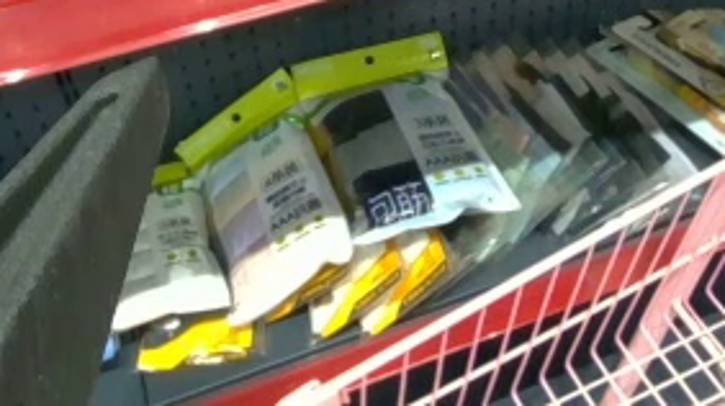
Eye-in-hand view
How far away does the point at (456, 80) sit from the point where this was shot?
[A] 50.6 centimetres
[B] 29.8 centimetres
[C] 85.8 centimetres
[C]
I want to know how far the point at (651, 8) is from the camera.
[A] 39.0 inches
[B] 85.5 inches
[A]
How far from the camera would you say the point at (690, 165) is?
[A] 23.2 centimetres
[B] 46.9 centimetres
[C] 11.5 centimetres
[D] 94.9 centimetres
[D]
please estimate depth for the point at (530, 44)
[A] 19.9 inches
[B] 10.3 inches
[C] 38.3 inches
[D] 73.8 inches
[C]
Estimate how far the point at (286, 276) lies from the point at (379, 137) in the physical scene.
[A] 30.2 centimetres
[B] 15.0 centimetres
[B]
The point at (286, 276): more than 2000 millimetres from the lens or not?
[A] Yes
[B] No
[B]
